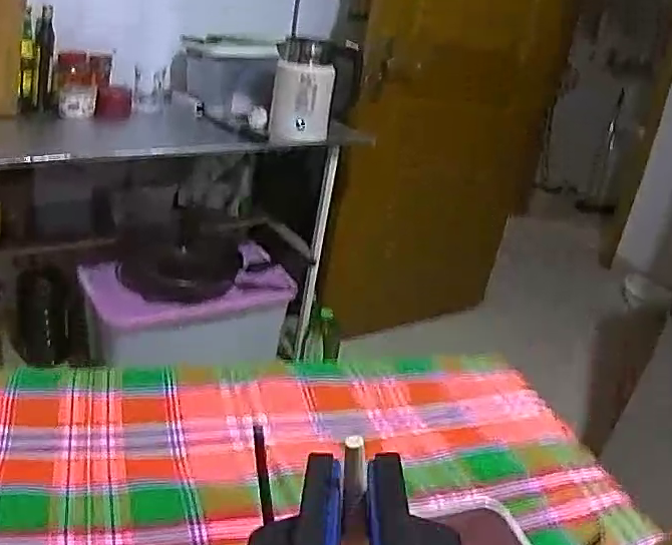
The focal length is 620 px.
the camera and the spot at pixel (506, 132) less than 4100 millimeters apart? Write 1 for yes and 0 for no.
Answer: 1
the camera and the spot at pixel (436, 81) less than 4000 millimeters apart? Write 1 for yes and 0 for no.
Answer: 1
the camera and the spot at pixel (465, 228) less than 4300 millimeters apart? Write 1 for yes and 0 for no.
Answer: 1
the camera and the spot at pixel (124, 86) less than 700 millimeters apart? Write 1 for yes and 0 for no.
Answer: 0
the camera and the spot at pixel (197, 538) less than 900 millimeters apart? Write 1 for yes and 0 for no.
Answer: 1
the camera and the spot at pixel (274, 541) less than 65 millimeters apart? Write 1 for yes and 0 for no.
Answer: 0
